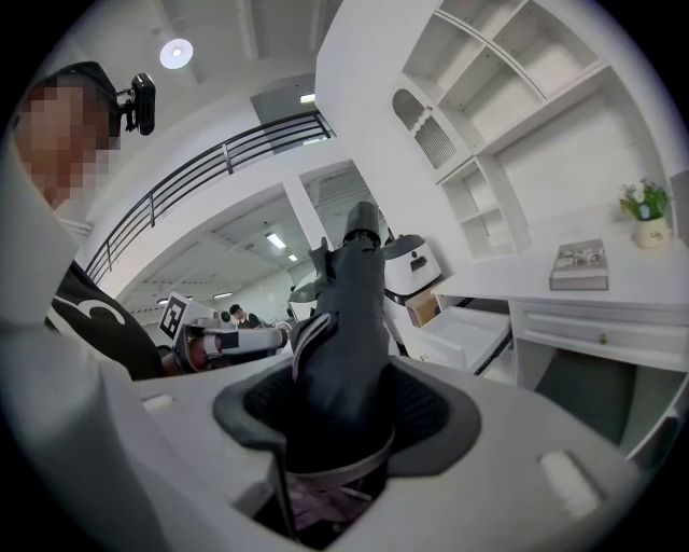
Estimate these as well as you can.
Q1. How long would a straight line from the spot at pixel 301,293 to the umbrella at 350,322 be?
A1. Around 1.002 m

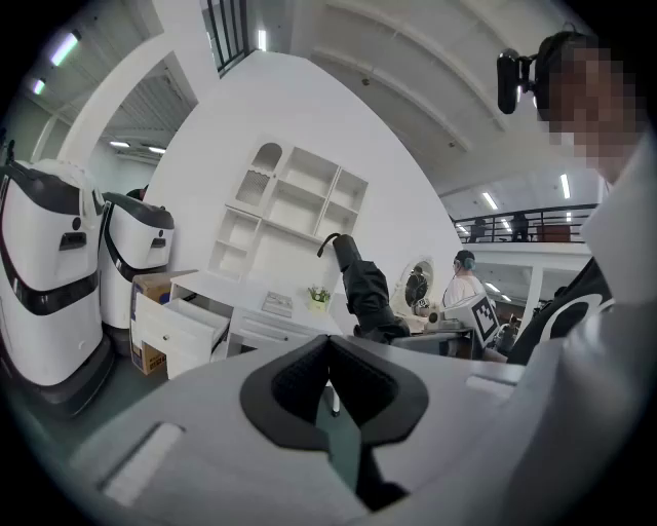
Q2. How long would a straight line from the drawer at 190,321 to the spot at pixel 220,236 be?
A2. Around 0.794 m

